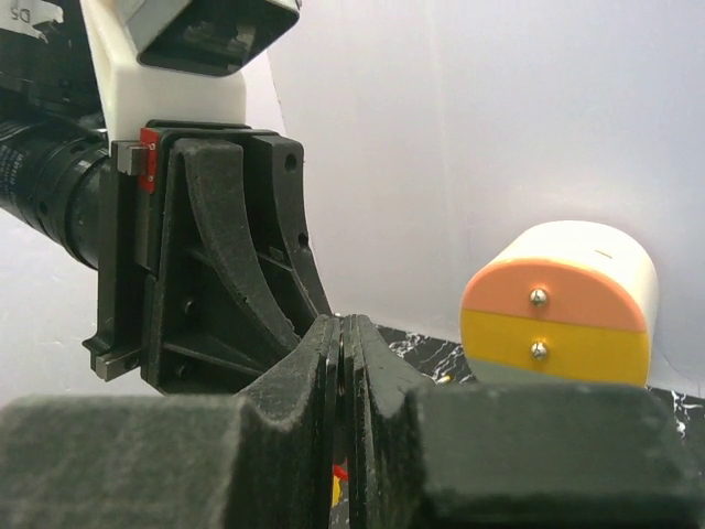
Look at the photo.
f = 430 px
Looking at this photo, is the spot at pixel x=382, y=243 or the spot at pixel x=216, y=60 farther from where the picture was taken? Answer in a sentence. For the spot at pixel x=382, y=243 versus the spot at pixel x=216, y=60, the deeper object is the spot at pixel x=382, y=243.
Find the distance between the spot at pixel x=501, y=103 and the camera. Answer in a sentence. The spot at pixel x=501, y=103 is at a depth of 0.653 m.
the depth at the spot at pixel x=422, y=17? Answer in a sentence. Seen from the camera, the spot at pixel x=422, y=17 lies at a depth of 0.680 m.
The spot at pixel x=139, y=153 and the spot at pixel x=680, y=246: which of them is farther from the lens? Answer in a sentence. Out of the spot at pixel x=139, y=153 and the spot at pixel x=680, y=246, the one further from the camera is the spot at pixel x=680, y=246.
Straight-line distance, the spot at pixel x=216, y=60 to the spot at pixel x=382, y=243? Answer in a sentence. A straight line from the spot at pixel x=216, y=60 to the spot at pixel x=382, y=243 would be 0.768 m long.
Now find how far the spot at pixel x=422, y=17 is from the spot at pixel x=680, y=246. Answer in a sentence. The Euclidean distance from the spot at pixel x=680, y=246 to the spot at pixel x=422, y=17 measures 0.504 m.
